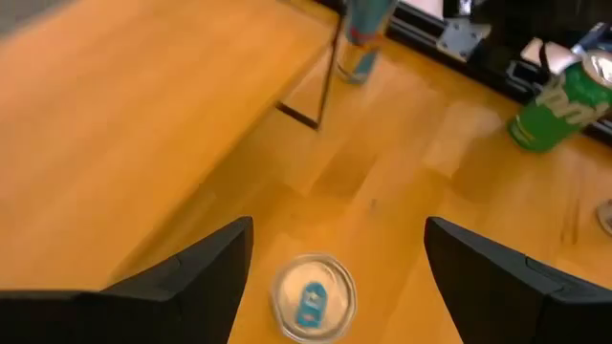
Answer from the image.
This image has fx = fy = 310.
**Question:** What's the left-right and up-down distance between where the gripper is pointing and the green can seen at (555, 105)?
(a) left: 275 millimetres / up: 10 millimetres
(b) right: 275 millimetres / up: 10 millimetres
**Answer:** b

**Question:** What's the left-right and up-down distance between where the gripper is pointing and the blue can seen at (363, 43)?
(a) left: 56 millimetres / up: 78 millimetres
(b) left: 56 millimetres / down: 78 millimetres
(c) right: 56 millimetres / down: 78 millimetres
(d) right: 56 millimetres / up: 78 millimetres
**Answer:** d

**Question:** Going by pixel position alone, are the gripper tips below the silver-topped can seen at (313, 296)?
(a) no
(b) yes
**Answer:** a

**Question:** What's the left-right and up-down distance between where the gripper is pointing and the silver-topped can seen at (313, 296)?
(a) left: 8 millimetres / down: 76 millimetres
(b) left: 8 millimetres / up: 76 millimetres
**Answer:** a

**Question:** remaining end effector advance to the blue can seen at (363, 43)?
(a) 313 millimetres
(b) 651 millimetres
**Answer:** a

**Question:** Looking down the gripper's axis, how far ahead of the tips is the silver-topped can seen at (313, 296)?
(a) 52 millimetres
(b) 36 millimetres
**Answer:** a

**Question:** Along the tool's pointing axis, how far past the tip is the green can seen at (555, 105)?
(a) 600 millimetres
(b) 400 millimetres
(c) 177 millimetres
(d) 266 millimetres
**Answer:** d

